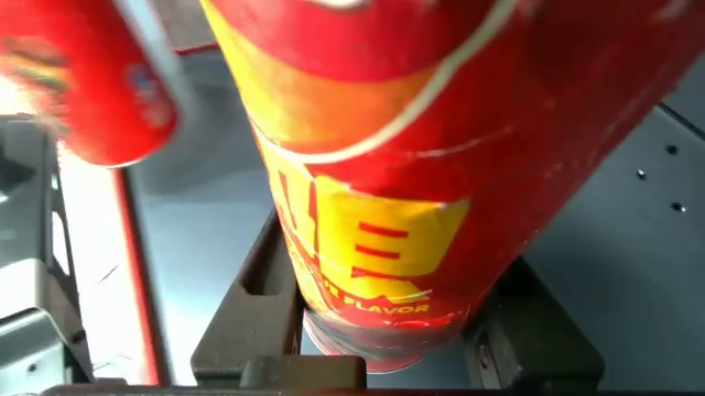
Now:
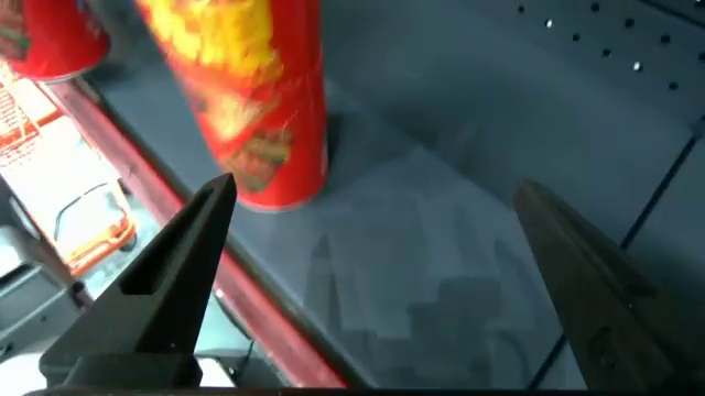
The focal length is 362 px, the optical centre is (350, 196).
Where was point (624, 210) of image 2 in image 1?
out of view
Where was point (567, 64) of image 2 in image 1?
out of view
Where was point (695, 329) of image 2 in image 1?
on the gripper
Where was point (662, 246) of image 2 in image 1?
out of view
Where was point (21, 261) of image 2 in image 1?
[32, 302]
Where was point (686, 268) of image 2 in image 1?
out of view
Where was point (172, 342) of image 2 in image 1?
on the gripper
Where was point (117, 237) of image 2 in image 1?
hidden
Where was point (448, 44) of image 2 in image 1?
[559, 218]
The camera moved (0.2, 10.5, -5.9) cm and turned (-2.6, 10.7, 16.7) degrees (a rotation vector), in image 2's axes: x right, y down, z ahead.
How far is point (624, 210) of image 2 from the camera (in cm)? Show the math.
In image 1: out of view, so can't triangulate
Depth: about 24.5 cm
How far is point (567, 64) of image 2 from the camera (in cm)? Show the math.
In image 1: out of view, so can't triangulate
Depth: about 30.7 cm
